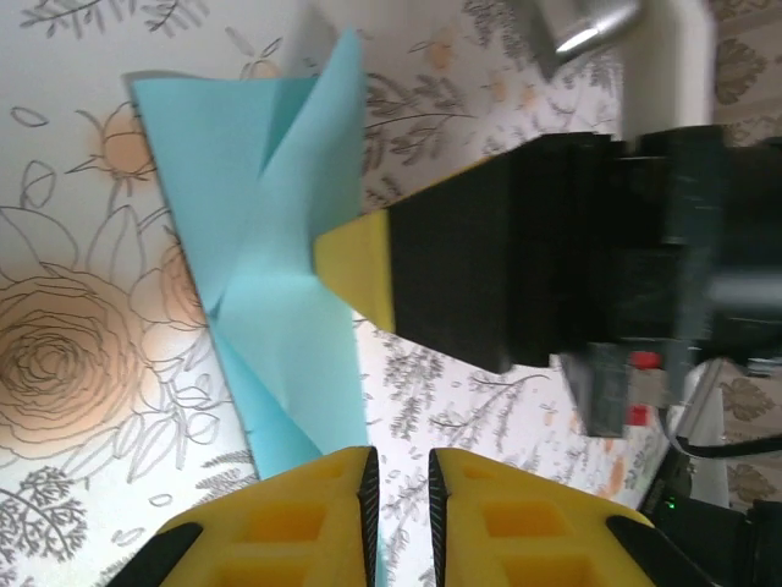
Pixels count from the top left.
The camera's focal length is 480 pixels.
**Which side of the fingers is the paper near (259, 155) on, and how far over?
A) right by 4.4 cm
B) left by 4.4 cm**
B

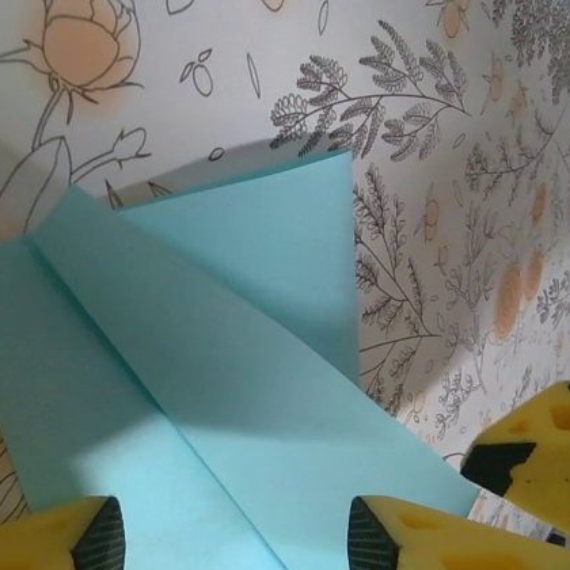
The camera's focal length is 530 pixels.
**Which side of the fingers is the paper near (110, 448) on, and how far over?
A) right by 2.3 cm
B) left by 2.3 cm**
B

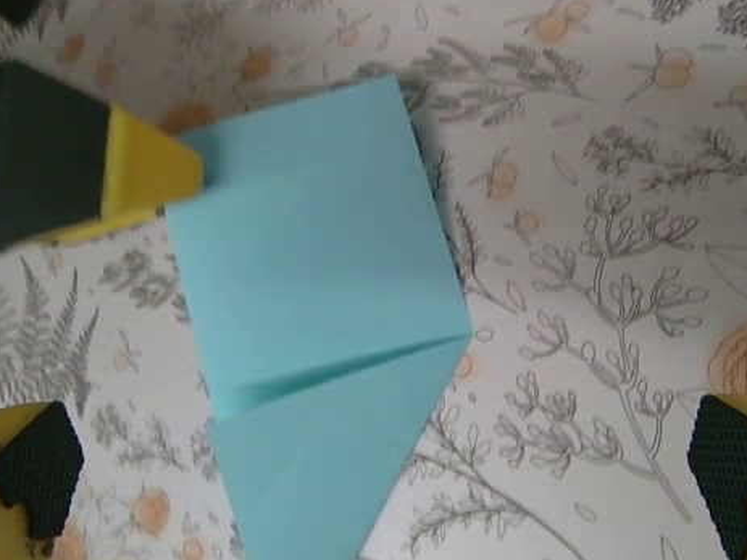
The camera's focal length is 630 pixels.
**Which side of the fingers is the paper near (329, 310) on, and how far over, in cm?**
left by 1.8 cm

